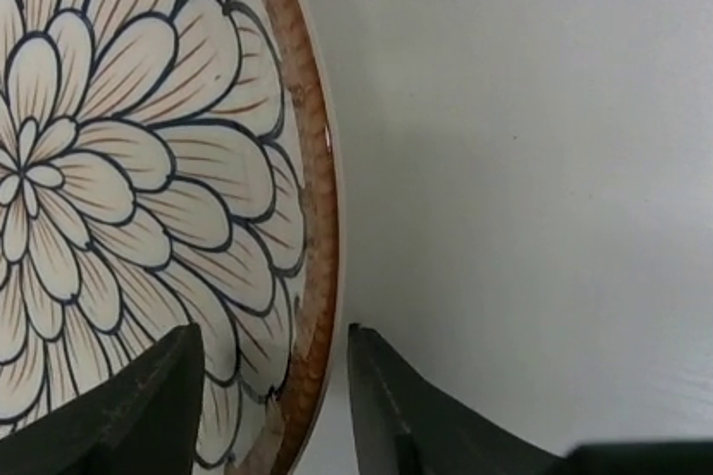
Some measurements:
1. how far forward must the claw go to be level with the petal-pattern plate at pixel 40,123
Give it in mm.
41 mm.
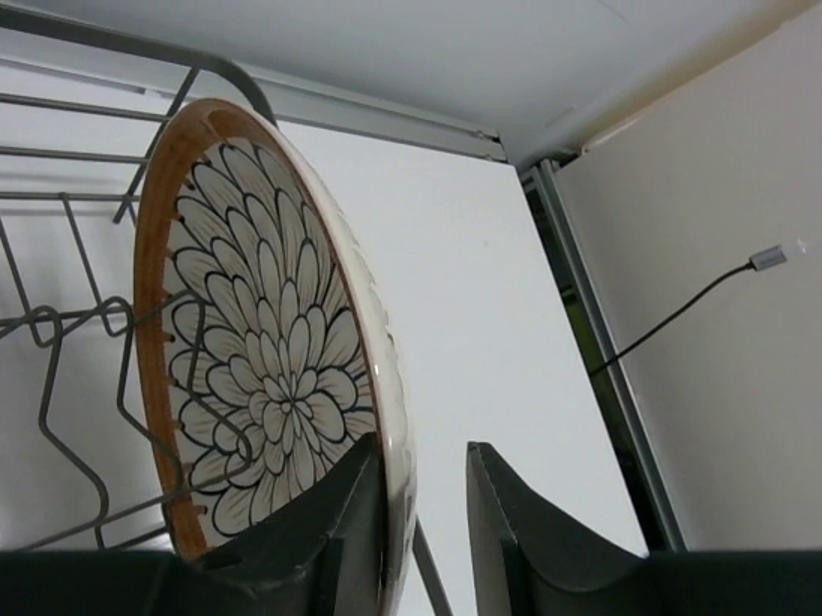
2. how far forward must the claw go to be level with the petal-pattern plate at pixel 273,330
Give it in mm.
58 mm.
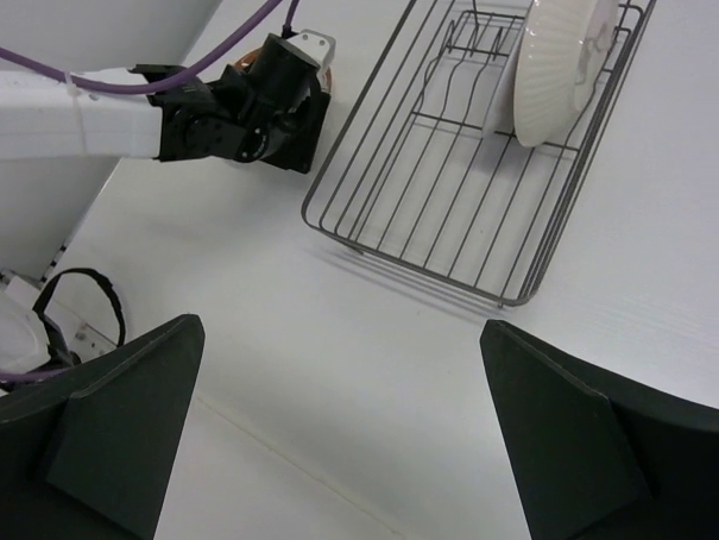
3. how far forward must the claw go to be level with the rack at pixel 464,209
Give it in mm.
321 mm.
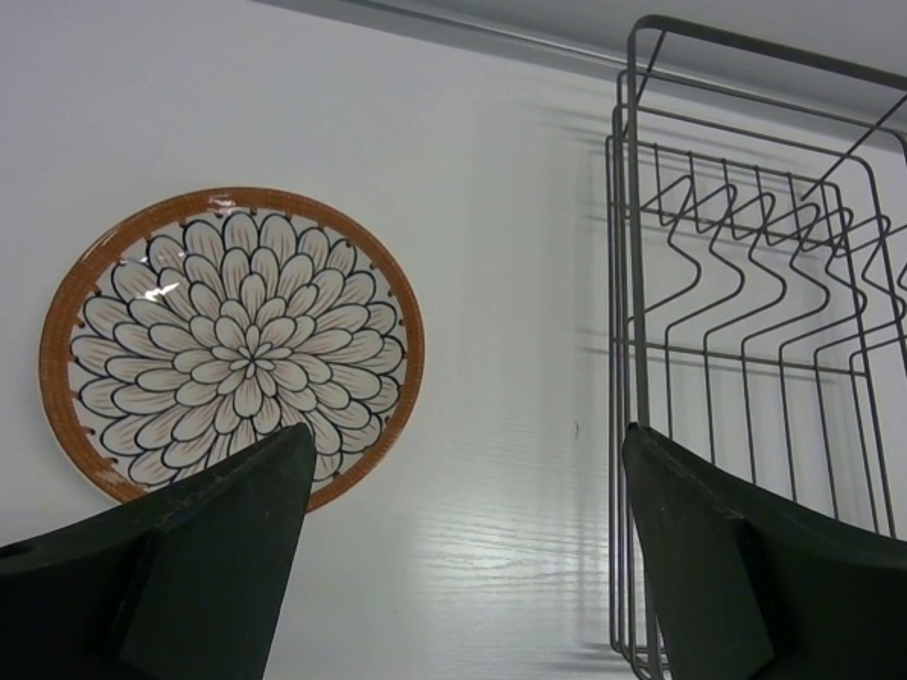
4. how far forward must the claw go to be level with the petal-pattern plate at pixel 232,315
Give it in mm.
178 mm.
